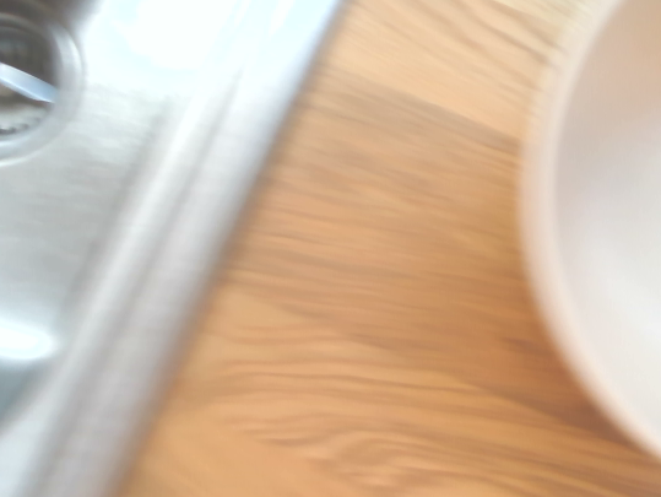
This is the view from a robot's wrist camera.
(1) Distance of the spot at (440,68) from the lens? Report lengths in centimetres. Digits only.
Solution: 30.5
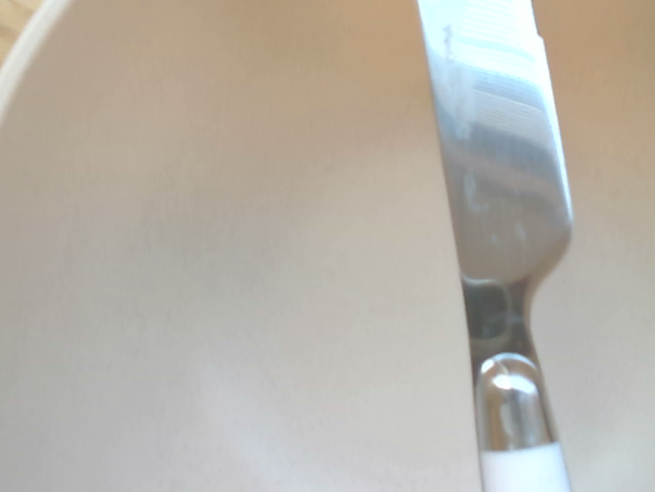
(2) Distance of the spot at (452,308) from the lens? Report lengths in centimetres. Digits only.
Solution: 24.1
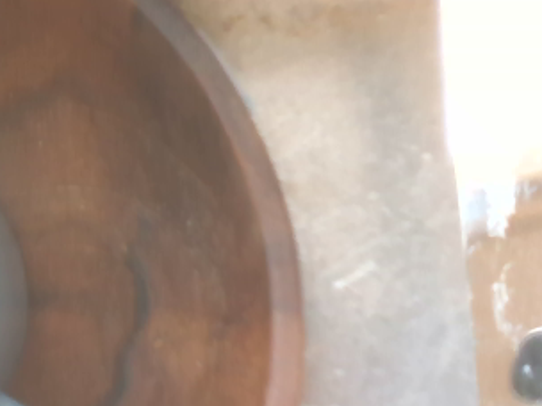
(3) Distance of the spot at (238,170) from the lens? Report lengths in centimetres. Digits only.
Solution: 21.0
